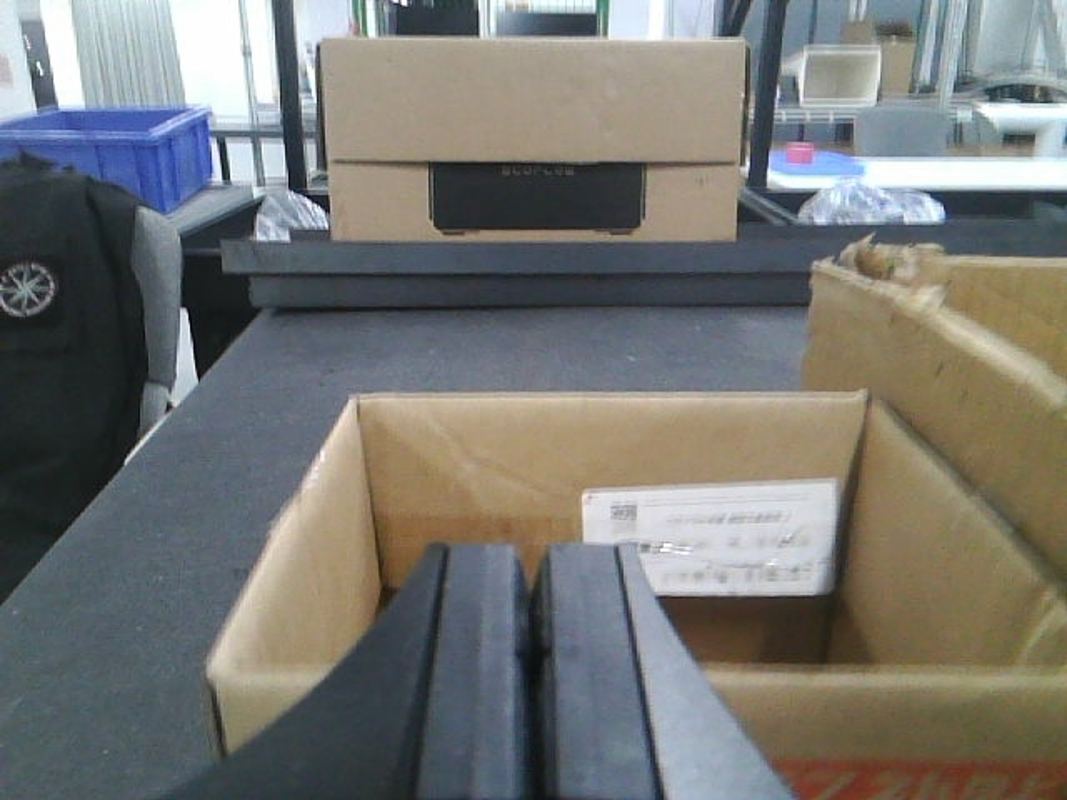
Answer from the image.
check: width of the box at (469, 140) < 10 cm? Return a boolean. false
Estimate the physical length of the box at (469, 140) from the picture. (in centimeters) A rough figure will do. 47 cm
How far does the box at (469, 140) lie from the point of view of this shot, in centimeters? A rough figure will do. 94 cm
